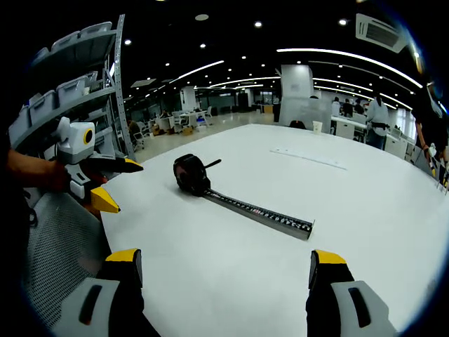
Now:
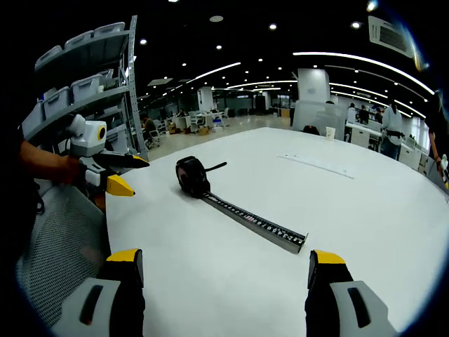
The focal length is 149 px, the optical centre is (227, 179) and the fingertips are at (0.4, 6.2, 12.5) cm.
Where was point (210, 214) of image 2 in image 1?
[212, 210]
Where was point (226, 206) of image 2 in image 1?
[231, 201]
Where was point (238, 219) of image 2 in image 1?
[244, 213]
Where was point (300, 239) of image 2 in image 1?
[308, 226]
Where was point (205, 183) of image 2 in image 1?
[205, 180]
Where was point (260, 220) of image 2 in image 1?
[267, 212]
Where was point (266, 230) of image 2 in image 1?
[274, 221]
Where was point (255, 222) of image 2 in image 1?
[262, 215]
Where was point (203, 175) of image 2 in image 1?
[203, 173]
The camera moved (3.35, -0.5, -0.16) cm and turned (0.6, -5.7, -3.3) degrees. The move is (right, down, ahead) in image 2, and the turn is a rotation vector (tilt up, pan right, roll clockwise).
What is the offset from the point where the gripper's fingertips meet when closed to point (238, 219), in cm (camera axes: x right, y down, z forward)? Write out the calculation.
Match in image 1: (244, 213)
Lens distortion: small
Without the rotation = (244, 213) rotated by (-0.6, 5.7, 3.3) degrees = (257, 217)
Shift in x = 257 - 238 = 19 px
Pixels from centre = 257 - 227 = 30 px
Depth = (focal length × move right - pixels from centre × move ahead) / shift = (149 × 3.35 - 30 × (-0.16)) / 19 = (499.15 - (-4.8)) / 19 = 503.95 / 19 = 26.5 cm
Right of the camera ≈ 2.2 cm
Down from the camera ≈ 7.4 cm
Offset = (right, down, depth) - fingertips = (2.2, 7.4, 26.5) - (0.4, 6.2, 12.5) = (1.8, 1.2, 14.0) cm
Is that point where the fingertips would close? no
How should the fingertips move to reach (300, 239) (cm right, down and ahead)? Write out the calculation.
Match in image 1: (308, 226)
Lens distortion: noticeable, but triangulation still works here
Without the rotation = (308, 226) rotated by (-0.6, 5.7, 3.3) degrees = (326, 236)
Shift in x = 326 - 300 = 26 px
Pixels from centre = 326 - 227 = 99 px
Depth = (focal length × move right - pixels from centre × move ahead) / shift = (149 × 3.35 - 99 × (-0.16)) / 26 = (499.15 - (-15.84)) / 26 = 514.99 / 26 = 19.8 cm
Right of the camera ≈ 11.5 cm
Down from the camera ≈ 9.3 cm
Offset = (right, down, depth) - fingertips = (11.5, 9.3, 19.8) - (0.4, 6.2, 12.5) = (11.1, 3.1, 7.3) cm
Is that point where the fingertips would close? no
